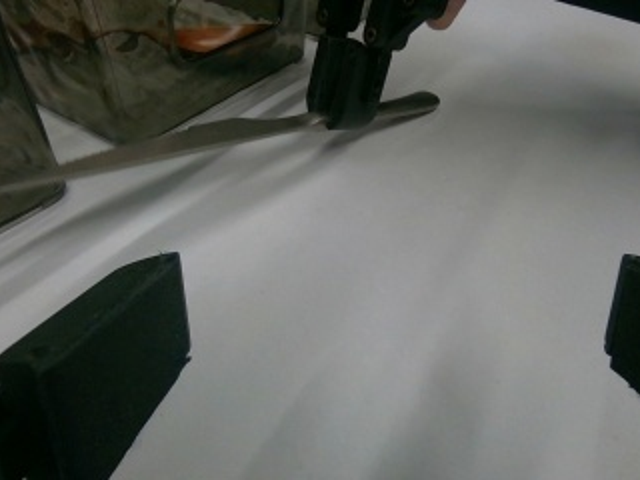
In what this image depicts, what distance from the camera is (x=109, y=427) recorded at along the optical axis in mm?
69

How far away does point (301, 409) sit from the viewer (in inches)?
5.34

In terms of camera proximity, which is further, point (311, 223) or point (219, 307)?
point (311, 223)

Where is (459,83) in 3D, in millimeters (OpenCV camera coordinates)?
(99, -111, 299)

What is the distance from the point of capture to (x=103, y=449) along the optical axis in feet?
0.221

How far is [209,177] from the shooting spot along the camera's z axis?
0.680 ft

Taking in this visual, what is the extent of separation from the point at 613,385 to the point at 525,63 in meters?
0.278

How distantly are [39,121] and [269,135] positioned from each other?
9.3 centimetres

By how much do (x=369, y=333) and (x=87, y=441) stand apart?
10.5 cm

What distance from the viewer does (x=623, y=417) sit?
14.0cm

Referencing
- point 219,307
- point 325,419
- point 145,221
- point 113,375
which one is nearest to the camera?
point 113,375

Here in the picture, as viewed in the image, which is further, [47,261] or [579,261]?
[579,261]

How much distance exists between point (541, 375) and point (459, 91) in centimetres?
20.9

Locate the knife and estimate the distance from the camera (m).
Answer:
(165, 149), 0.196 m

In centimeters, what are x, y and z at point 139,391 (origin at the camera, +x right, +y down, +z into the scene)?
(-3.0, 2.6, 7.6)

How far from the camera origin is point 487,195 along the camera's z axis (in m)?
0.216

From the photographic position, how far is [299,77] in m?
0.280

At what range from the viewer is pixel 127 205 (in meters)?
0.191
